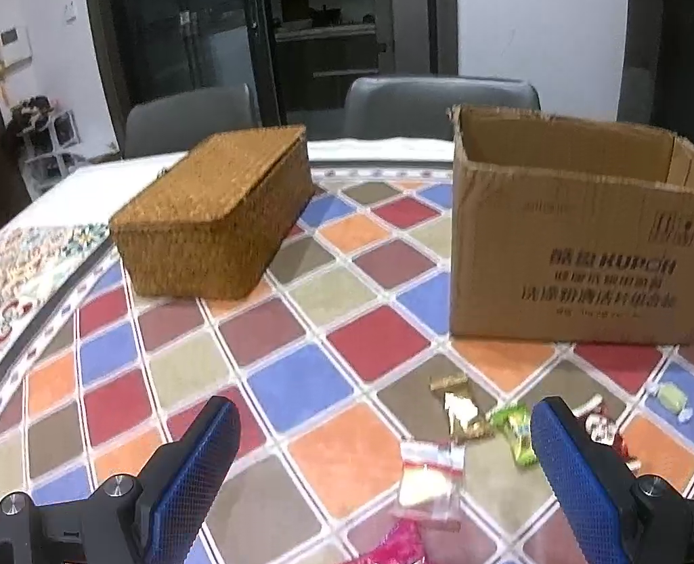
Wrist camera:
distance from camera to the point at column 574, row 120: 31.9 cm
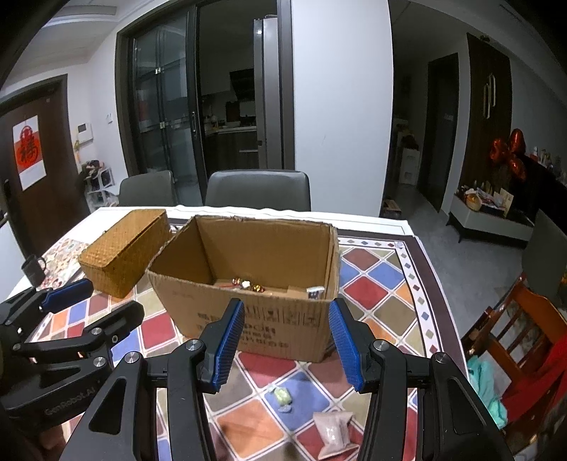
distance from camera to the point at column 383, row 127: 108.0 cm
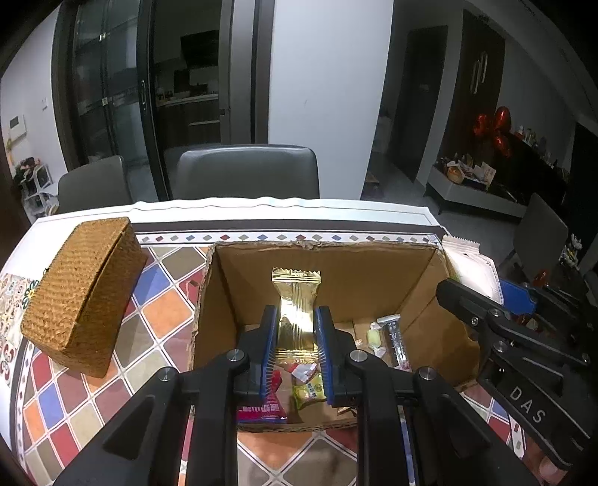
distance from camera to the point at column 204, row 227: 44.9 cm
